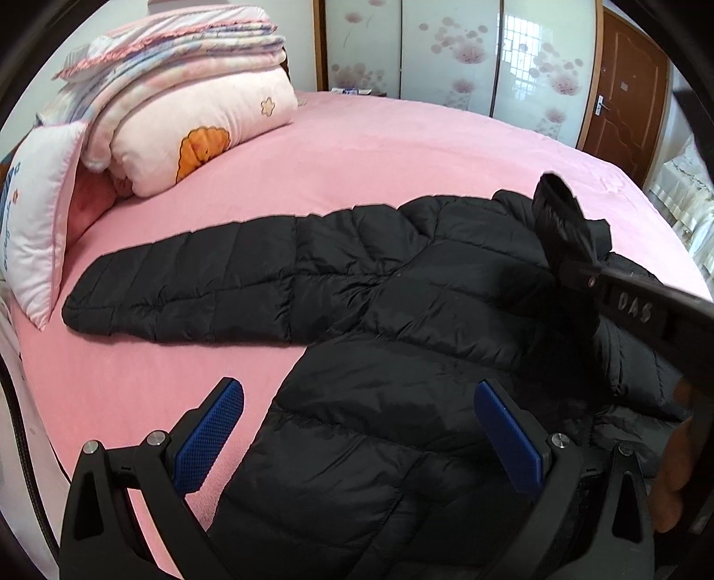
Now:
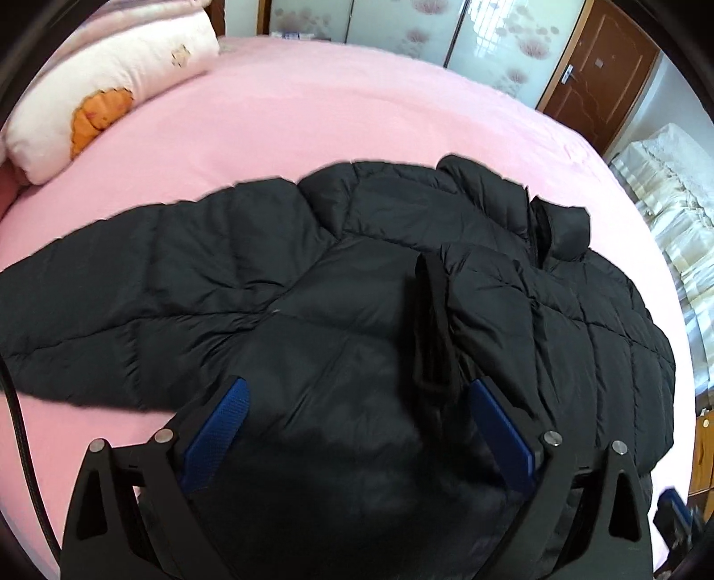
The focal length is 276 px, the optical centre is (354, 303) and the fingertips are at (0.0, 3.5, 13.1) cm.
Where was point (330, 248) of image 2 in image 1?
[428, 244]
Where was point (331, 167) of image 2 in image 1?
[420, 199]
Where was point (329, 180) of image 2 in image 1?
[421, 206]
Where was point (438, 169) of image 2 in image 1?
[493, 199]
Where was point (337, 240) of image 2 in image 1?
[432, 240]
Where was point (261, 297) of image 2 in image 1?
[388, 267]
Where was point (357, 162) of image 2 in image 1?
[437, 196]
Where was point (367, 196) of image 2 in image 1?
[447, 216]
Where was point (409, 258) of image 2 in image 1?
[478, 252]
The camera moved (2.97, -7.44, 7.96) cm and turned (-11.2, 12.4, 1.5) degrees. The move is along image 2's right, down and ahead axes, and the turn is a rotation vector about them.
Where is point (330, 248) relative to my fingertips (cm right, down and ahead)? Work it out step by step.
Same point in image 1: (428, 244)
Lens distortion: small
Corrected for the turn = (428, 244) rotated by (11.2, -12.4, -1.5) degrees = (367, 186)
Disparity in y = 186 − 248 = -62 px
Pixels from centre = 186 − 303 = -117 px
Depth = (focal length × move down − pixels from centre × move ahead) ÷ disparity = (276 × (-7.44) − (-117) × 7.96) ÷ (-62) = (-2053.44 − (-931.32)) ÷ (-62) = -1122.12 ÷ (-62) = 18.1 cm
Right of the camera = (x − centre x) × depth ÷ focal length = (330 − 354) × 18.1 ÷ 276 = -1.6 cm
Down from the camera = (y − centre y) × depth ÷ focal length = (248 − 303) × 18.1 ÷ 276 = -3.6 cm
From the fingertips = (right, down, depth) − fingertips = (-1.6, -3.6, 18.1) − (0.0, 3.5, 13.1) = (-1.6, -7.1, 5.0) cm
Would the fingertips close on that exact spot? no
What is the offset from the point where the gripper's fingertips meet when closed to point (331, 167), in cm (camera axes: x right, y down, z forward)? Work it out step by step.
Same point in image 1: (420, 199)
Lens distortion: small
Corrected for the turn = (420, 199) rotated by (11.2, -12.4, -1.5) degrees = (359, 134)
Disparity in y = 134 − 167 = -33 px
Pixels from centre = 134 − 303 = -169 px
Depth = (focal length × move down − pixels from centre × move ahead) ÷ disparity = (276 × (-7.44) − (-169) × 7.96) ÷ (-33) = (-2053.44 − (-1345.24)) ÷ (-33) = -708.2 ÷ (-33) = 21.5 cm
Right of the camera ≈ -1.9 cm
Down from the camera ≈ -11.6 cm
From the fingertips = (right, down, depth) − fingertips = (-1.9, -11.6, 21.5) − (0.0, 3.5, 13.1) = (-1.9, -15.1, 8.4) cm
Would the fingertips close on that exact spot? no
